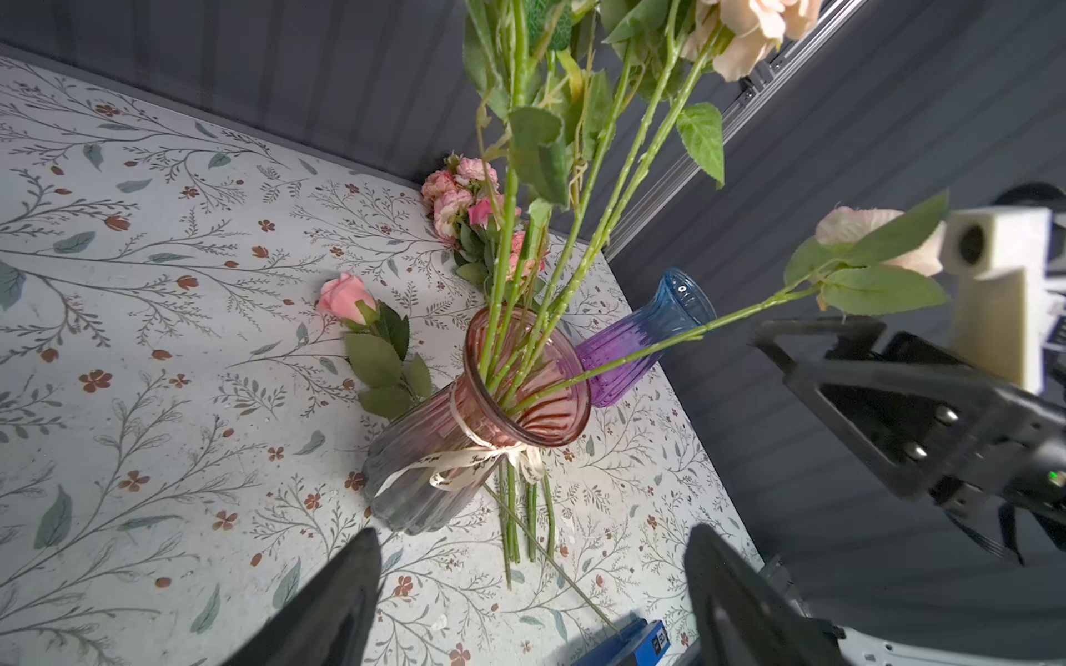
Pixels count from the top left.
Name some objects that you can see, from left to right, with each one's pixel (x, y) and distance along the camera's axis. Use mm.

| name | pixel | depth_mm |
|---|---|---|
| pink rose | [339, 297] | 388 |
| pink glass vase | [411, 504] | 299 |
| pink rose | [440, 182] | 595 |
| pink rose | [448, 206] | 564 |
| pink flower bouquet | [462, 199] | 574 |
| pink rose | [469, 170] | 595 |
| pink rose | [479, 214] | 558 |
| blue purple glass vase | [679, 305] | 463 |
| artificial cream rose | [845, 225] | 274 |

